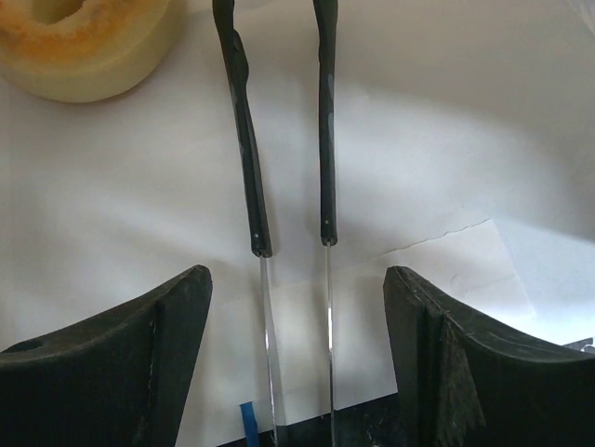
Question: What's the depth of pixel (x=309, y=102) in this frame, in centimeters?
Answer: Close to 19.1 cm.

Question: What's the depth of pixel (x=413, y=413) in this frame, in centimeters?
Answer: Close to 10.8 cm.

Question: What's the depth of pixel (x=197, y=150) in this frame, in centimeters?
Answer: Close to 19.0 cm.

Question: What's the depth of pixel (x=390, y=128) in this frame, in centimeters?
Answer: Close to 18.4 cm.

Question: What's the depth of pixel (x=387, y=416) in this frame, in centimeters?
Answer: Close to 14.8 cm.

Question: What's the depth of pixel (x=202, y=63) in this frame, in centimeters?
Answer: Close to 20.5 cm.

